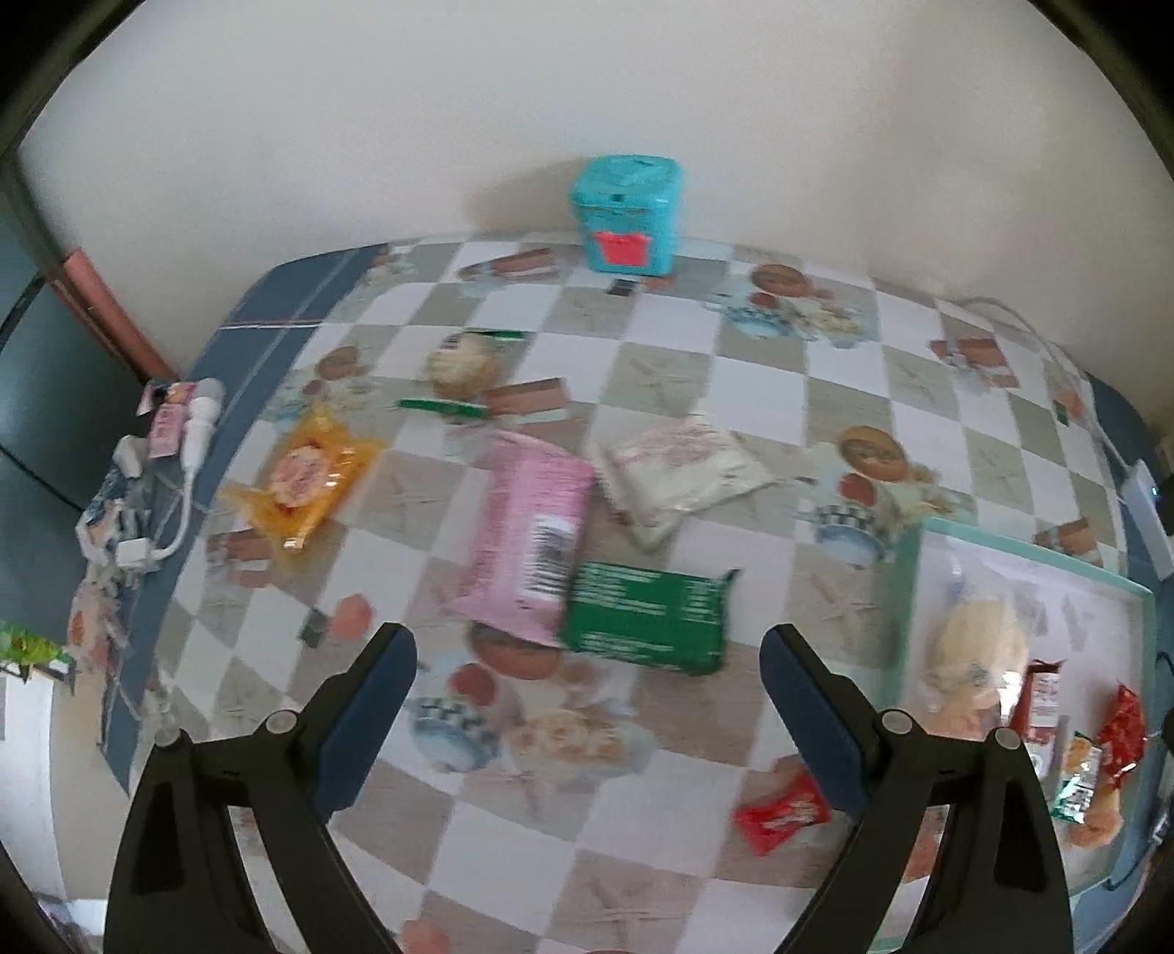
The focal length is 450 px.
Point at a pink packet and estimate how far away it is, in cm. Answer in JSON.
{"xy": [532, 521], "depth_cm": 21.2}
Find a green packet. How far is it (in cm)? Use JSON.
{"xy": [650, 617], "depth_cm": 19.5}
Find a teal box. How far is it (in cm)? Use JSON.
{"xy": [625, 200], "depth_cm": 26.8}
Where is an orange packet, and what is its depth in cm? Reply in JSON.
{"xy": [320, 459], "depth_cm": 25.1}
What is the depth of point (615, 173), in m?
0.274
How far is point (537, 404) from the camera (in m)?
0.290
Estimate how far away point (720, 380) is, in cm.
28.0
